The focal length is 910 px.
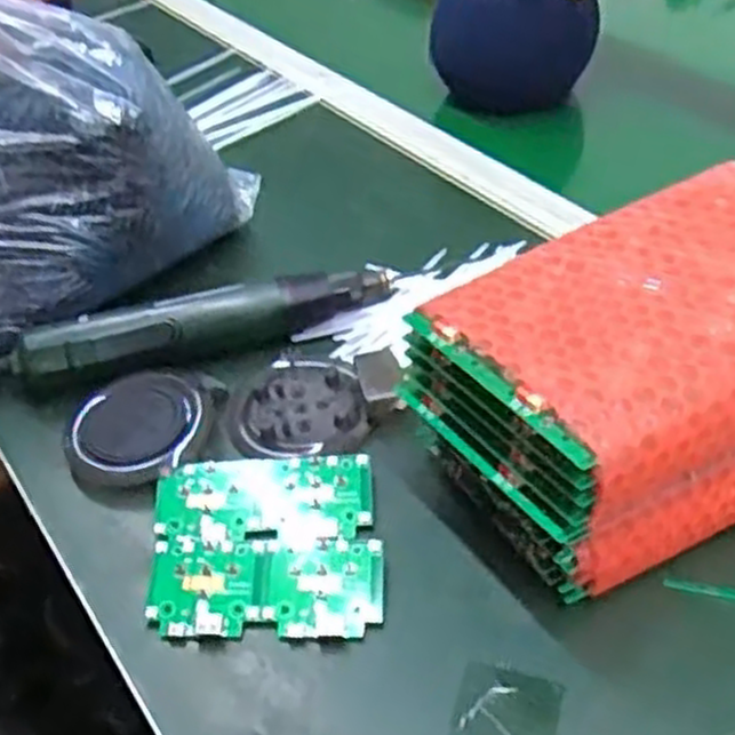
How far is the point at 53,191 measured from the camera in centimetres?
56.6

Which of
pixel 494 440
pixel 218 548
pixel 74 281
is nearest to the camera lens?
pixel 494 440

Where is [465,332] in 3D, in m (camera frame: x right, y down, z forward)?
(0.043, -0.014, 0.423)

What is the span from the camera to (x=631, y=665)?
1.346 ft

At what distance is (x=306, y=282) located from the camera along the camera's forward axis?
1.944 ft

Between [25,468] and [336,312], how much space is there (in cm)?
22.0

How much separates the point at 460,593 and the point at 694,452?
12.8 cm

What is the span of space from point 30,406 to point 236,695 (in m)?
0.242

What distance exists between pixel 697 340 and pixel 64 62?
1.336 feet

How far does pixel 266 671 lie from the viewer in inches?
16.36

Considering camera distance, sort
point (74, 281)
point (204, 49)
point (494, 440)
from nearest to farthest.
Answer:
point (494, 440)
point (74, 281)
point (204, 49)

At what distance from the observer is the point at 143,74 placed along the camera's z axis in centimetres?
59.1

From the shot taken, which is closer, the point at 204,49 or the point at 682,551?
the point at 682,551

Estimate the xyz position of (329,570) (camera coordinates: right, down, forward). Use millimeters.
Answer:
(-19, 103, 447)

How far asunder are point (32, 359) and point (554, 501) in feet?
1.099

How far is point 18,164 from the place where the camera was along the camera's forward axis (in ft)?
1.860

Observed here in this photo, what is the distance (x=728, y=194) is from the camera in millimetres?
489

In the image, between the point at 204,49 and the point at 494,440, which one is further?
the point at 204,49

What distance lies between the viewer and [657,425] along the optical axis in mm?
375

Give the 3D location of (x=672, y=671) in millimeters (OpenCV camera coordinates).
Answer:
(136, 137, 409)

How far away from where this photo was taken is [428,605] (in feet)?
1.433

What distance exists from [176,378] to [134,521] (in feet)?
0.314
